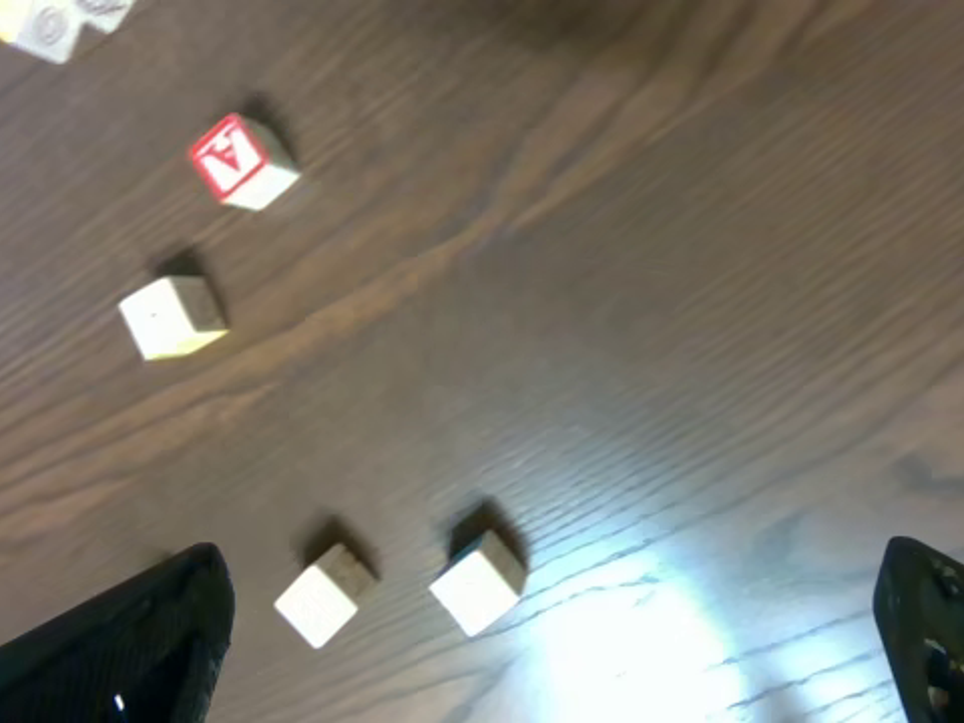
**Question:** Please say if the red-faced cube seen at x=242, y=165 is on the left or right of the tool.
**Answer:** The red-faced cube seen at x=242, y=165 lies to the gripper's left.

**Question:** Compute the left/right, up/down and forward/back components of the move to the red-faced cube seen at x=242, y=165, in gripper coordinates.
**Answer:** In the end effector's own frame, reaching the red-faced cube seen at x=242, y=165 takes a move of 137 millimeters left, 29 millimeters up and 231 millimeters forward.

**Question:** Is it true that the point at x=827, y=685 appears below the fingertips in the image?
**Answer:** Yes.

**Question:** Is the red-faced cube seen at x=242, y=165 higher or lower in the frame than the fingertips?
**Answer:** In the frame, the red-faced cube seen at x=242, y=165 appears higher than the fingertips.

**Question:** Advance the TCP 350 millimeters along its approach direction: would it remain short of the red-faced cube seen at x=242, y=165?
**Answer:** no

